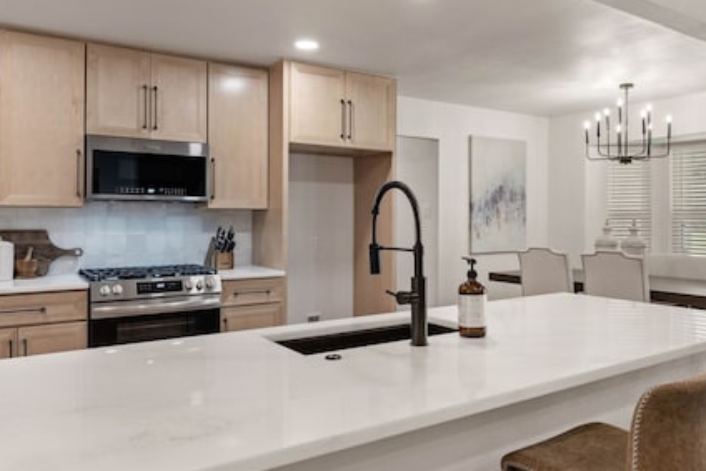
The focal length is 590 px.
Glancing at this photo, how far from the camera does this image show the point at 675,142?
16.7ft

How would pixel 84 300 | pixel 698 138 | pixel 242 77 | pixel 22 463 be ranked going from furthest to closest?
1. pixel 698 138
2. pixel 242 77
3. pixel 84 300
4. pixel 22 463

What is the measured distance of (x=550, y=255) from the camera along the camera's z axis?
13.7ft

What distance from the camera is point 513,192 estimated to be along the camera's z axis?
19.1 feet

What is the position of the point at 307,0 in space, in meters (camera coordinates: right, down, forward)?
(-0.22, -1.15, 2.91)

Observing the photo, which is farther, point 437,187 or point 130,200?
point 437,187

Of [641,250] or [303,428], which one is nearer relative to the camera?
[303,428]

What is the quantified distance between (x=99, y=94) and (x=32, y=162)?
1.74 feet

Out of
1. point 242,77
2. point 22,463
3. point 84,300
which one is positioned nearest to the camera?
point 22,463

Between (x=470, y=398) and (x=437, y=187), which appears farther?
(x=437, y=187)

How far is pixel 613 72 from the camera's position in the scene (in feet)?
13.4

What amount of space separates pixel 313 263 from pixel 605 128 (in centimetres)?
311

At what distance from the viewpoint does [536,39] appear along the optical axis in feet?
11.0

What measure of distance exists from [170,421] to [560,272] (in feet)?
11.3

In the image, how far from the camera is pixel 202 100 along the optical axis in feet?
12.8

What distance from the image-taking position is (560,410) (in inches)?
69.6

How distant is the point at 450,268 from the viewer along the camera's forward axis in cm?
545

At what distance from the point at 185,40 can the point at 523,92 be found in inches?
107

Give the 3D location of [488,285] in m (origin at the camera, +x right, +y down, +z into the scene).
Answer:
(1.34, 0.49, 5.77)

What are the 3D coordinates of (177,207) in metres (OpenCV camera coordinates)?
(-1.18, -0.20, 4.17)

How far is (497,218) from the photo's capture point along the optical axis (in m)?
5.68

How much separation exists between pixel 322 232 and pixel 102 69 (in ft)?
6.34

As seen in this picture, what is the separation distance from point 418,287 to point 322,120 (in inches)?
98.3
